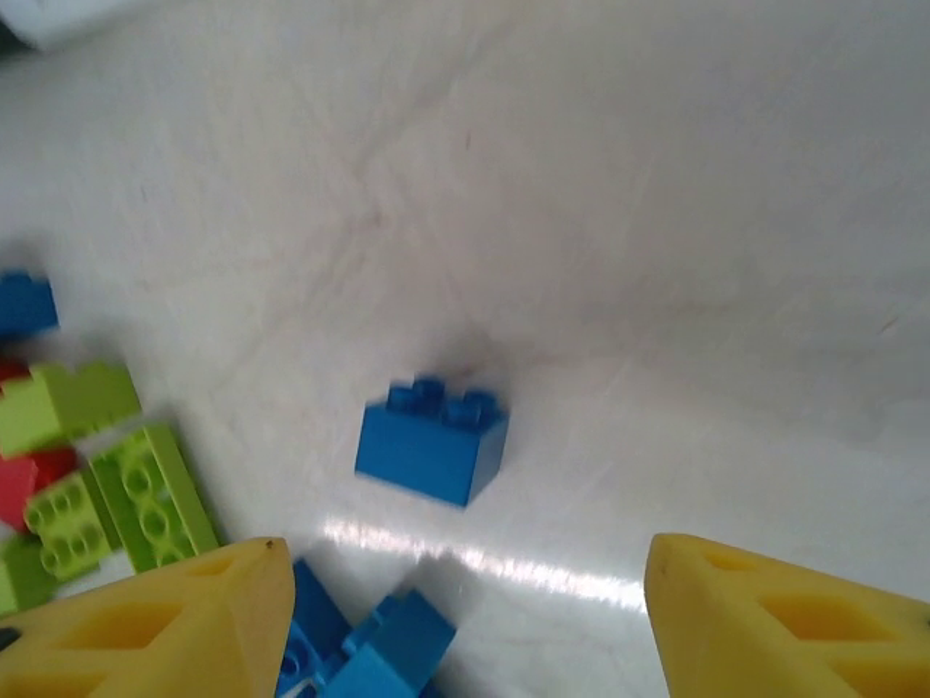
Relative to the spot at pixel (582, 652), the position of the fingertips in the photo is higher.
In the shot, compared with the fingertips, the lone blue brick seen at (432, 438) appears higher.
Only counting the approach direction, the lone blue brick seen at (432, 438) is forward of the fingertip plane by 5 centimetres.
